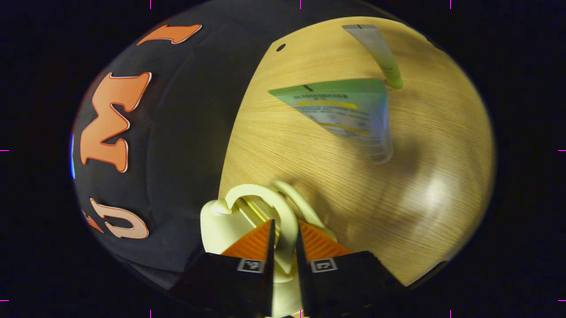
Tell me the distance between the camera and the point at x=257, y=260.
Depth: 6.4 centimetres.
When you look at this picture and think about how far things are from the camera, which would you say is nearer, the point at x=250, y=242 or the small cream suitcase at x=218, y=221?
That's the point at x=250, y=242.
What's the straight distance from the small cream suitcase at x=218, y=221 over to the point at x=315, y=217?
approx 13.4 centimetres
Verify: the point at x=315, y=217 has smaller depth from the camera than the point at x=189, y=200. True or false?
true
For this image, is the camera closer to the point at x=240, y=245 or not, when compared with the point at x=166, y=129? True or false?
true
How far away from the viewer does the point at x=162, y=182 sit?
Somewhere near 42.1 centimetres.
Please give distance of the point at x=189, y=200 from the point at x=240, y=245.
Roughly 62.4 centimetres.
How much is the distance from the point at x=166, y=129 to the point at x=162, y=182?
It comes to 24.4 centimetres.
